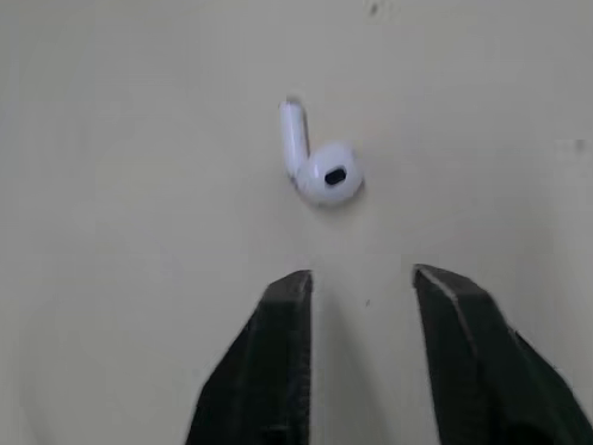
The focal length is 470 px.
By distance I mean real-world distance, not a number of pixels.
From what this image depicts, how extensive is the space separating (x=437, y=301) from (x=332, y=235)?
50mm

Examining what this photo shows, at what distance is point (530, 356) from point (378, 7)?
105mm

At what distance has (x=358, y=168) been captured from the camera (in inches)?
4.92

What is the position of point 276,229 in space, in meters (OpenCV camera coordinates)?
(-0.005, 0.002, 0.129)

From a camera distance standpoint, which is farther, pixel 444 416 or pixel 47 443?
pixel 47 443

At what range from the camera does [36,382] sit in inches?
5.30

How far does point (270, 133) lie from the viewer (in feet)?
0.430

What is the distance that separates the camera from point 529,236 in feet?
0.403

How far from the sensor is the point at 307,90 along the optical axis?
0.130 meters

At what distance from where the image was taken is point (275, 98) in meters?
0.131

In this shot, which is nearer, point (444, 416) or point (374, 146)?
point (444, 416)

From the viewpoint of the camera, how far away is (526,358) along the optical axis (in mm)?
64

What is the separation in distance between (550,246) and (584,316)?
0.068 feet

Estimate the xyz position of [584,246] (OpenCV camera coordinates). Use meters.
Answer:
(0.079, 0.006, 0.122)

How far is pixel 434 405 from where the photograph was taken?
84 millimetres

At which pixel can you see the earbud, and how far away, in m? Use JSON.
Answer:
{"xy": [322, 164], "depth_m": 0.123}
